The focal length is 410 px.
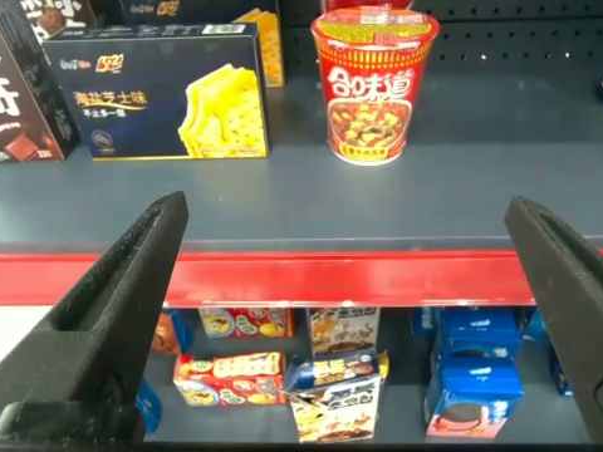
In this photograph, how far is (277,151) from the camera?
0.367 m

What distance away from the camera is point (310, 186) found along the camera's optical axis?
32.7 centimetres

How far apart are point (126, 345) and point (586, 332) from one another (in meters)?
0.097

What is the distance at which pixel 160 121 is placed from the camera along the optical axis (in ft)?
1.127

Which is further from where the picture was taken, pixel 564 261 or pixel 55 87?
pixel 55 87

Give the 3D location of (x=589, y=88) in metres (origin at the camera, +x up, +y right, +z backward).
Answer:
(0.152, 0.317, -0.439)

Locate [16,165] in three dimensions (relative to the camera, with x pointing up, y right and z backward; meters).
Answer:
(0.054, -0.254, -0.371)

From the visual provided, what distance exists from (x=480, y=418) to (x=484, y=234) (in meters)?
0.323

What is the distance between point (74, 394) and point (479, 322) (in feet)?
1.671

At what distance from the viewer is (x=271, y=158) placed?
0.359 m

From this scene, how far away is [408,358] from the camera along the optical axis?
22.73 inches

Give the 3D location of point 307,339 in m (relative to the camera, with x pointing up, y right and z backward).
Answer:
(-0.171, 0.009, -0.617)

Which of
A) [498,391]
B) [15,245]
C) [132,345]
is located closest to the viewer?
[132,345]

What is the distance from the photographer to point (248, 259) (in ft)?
0.915

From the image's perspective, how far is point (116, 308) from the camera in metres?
0.082

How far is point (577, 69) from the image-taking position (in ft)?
1.562

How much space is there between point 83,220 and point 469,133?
0.336 meters

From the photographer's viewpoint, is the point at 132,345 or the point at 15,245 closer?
the point at 132,345

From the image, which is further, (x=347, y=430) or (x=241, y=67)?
(x=347, y=430)

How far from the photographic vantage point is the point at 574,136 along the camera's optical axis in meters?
0.371

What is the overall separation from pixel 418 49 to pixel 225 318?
46.7cm

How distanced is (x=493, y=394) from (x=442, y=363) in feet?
0.208

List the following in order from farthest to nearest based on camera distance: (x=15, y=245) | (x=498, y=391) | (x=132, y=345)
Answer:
(x=498, y=391)
(x=15, y=245)
(x=132, y=345)
